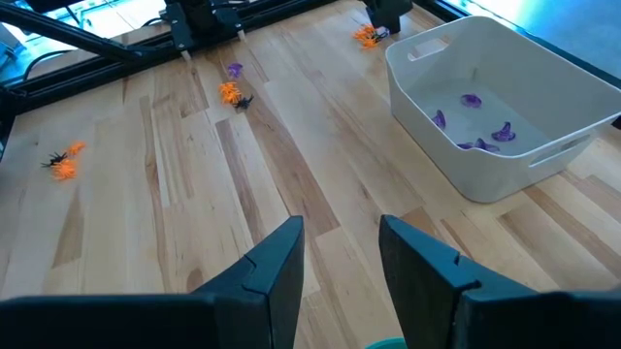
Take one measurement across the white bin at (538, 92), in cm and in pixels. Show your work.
Actual span ≈ 20.4 cm
Edges: (431, 29), (565, 167)
Span in the image = √((565 - 431)² + (167 - 29)²) = 192 px
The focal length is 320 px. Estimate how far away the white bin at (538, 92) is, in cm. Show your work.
Depth = focal length × actual span / span in the image = 320 × 20.4 / 192 = 34.0 cm
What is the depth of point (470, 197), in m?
0.31
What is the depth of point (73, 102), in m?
0.54
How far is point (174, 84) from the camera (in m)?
0.52
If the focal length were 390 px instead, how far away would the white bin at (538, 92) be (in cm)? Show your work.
Depth = focal length × actual span / span in the image = 390 × 20.4 / 192 = 41.4 cm
